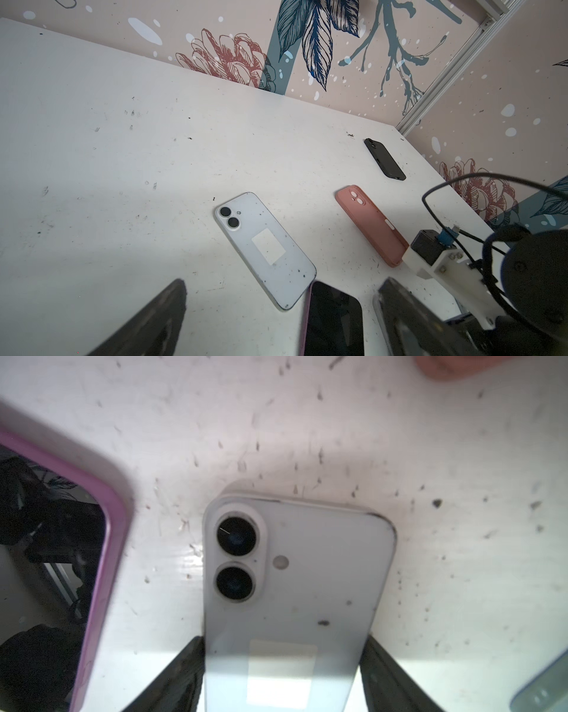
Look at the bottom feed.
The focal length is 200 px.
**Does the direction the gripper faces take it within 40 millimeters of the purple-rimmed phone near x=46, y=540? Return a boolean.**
false

